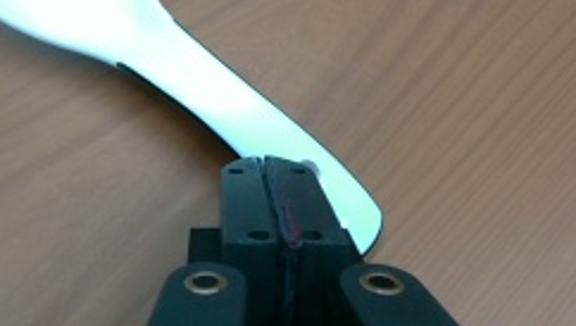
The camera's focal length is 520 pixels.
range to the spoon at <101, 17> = 6 inches
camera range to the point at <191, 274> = 3 inches
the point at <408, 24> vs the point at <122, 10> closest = The point at <122, 10>
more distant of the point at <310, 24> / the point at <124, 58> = The point at <310, 24>
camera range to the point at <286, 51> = 6 inches
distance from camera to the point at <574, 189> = 6 inches
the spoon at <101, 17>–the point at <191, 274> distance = 4 inches
